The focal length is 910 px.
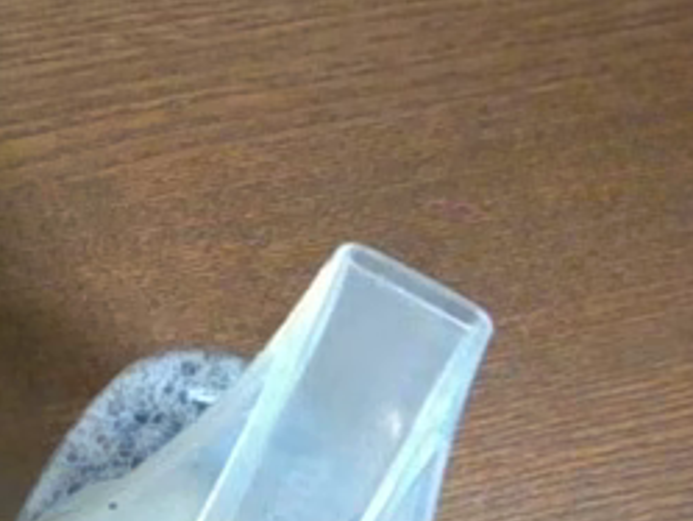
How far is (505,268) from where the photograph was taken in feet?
0.88

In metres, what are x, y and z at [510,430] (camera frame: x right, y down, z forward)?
(0.041, 0.045, 0.256)

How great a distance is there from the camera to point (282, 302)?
0.25 m

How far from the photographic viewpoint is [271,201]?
25.2cm

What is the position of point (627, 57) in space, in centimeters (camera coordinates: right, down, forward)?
(8.1, -6.1, 29.7)

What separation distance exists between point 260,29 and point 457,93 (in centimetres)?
6.0

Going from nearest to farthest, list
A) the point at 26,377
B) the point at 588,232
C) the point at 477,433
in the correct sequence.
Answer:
the point at 26,377
the point at 477,433
the point at 588,232

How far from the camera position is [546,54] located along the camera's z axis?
0.29 meters

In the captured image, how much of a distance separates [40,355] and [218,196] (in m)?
0.07

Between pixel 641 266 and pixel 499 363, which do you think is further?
pixel 641 266

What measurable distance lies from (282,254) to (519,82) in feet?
0.30

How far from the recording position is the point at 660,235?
28.4 cm

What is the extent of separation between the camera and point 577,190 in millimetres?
280

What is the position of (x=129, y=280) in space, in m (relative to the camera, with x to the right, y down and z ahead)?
(-0.057, 0.005, 0.234)

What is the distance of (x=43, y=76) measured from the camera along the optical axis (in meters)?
0.24

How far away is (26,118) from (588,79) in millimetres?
166

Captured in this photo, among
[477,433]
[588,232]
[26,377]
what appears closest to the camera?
[26,377]

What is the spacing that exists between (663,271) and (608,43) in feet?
0.23

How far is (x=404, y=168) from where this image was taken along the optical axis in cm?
26.6

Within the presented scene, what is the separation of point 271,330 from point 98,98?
80mm

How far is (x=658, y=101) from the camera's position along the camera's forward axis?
0.30m

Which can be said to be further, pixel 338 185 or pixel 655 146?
pixel 655 146

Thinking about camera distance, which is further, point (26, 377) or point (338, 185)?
point (338, 185)
